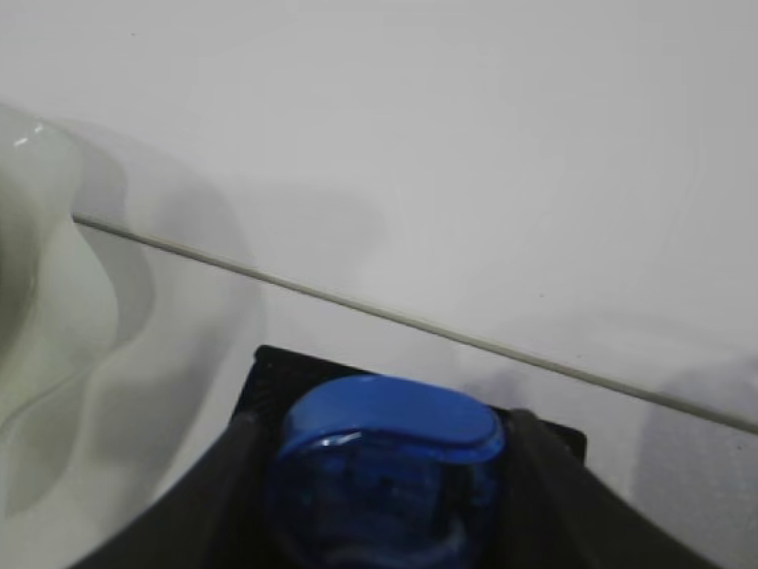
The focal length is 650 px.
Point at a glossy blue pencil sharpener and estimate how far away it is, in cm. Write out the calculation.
Position in the image: (387, 486)
Edge pixels: (269, 463), (494, 511)
Size in the image = √((494 − 269)² + (511 − 463)²) = 230 px
Actual size ≈ 3.7 cm
Distance = focal length × actual size ÷ size in the image = 650 × 3.7 ÷ 230 = 10.5 cm
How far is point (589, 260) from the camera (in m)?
0.285
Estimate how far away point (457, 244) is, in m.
0.287
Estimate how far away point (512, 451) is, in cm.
10.3
